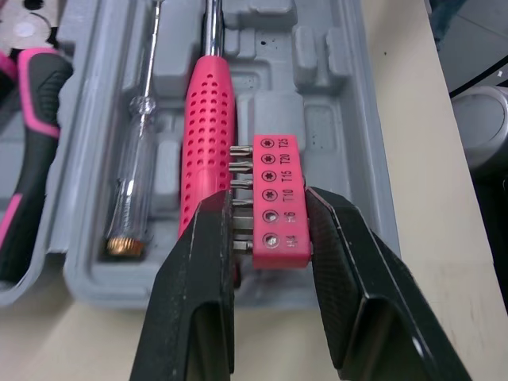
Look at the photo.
**Question:** which is deeper the hammer or the pink bit holder
(A) the pink bit holder
(B) the hammer
**Answer:** B

**Question:** What gripper opening do I need for the pink bit holder?
(A) 0.016 m
(B) 0.030 m
**Answer:** A

